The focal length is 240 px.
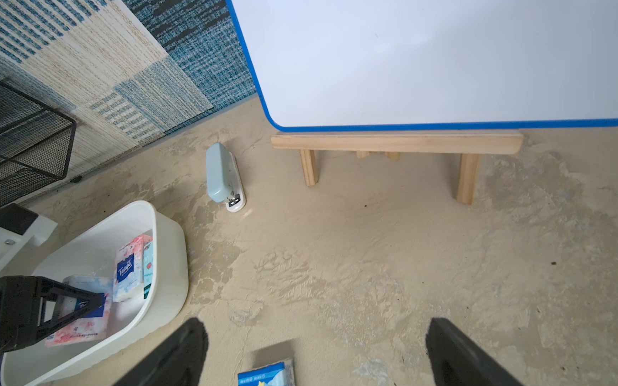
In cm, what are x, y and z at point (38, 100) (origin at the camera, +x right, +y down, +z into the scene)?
(-46.6, -14.8, 42.9)

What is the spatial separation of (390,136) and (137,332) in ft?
1.152

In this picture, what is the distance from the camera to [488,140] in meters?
0.182

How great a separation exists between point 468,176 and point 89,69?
1.924 ft

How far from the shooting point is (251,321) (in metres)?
0.285

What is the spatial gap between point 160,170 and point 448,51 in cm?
49.3

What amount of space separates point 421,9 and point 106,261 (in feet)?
1.716

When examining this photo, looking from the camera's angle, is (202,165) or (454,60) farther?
(202,165)

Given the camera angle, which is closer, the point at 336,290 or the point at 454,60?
the point at 454,60

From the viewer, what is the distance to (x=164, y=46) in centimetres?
40.7

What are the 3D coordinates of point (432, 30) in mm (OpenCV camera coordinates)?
(86, -106, 166)

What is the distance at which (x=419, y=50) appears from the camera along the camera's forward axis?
176 mm

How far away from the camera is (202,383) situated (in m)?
0.276

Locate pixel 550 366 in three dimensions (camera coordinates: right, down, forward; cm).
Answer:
(19.3, 12.9, 18.2)

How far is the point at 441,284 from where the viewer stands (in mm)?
231

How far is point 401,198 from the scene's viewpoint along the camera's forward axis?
27.9 centimetres

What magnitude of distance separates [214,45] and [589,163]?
1.698 ft

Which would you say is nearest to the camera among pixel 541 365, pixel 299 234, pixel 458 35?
pixel 458 35

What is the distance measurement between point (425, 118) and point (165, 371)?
0.735 ft

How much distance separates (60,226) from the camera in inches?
20.50

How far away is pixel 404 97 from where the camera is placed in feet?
0.658

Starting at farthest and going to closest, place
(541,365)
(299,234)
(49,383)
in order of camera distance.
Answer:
(49,383) → (299,234) → (541,365)

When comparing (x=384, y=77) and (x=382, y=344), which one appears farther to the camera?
(x=382, y=344)
